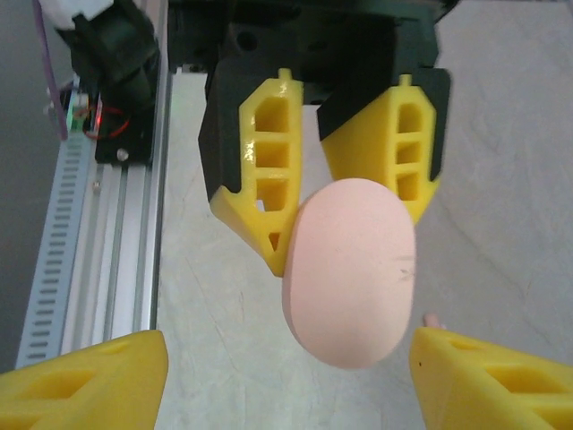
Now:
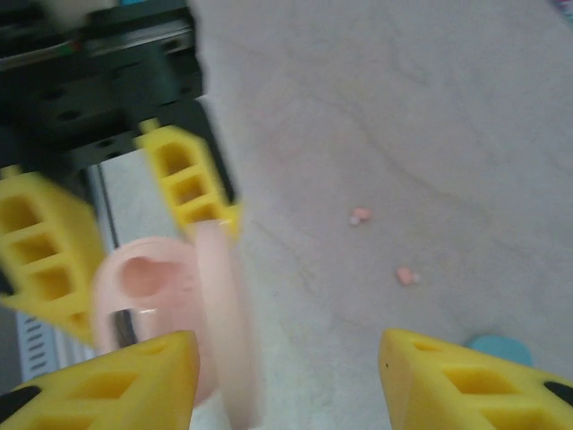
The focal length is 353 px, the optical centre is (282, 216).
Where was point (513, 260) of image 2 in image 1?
[538, 343]
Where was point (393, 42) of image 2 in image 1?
[476, 103]
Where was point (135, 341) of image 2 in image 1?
moved
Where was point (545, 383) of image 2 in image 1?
on the gripper
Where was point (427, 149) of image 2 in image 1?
[483, 211]
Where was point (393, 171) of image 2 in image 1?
[446, 221]
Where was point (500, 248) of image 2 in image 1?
[528, 328]
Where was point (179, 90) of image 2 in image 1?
[432, 62]
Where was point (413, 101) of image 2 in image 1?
[481, 163]
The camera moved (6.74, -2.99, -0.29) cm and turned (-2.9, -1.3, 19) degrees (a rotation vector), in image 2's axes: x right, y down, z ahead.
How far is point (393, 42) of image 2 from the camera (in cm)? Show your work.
Match in image 1: (476, 103)
Lens distortion: small
Corrected for the turn = (476, 103) rotated by (2.9, 1.3, -19) degrees = (439, 21)
Parallax in x = 439 - 393 = 46 px
Pixels from centre = 439 - 282 = 157 px
Depth = (focal length * move right - pixels from centre * move ahead) / parallax = (353 * 6.74 - 157 * (-0.29)) / 46 = (2379.22 - (-45.53)) / 46 = 2424.75 / 46 = 52.7 cm
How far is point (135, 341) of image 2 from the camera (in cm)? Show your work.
Match in image 1: it moved, so can't triangulate
Estimated depth ~ 10.8 cm
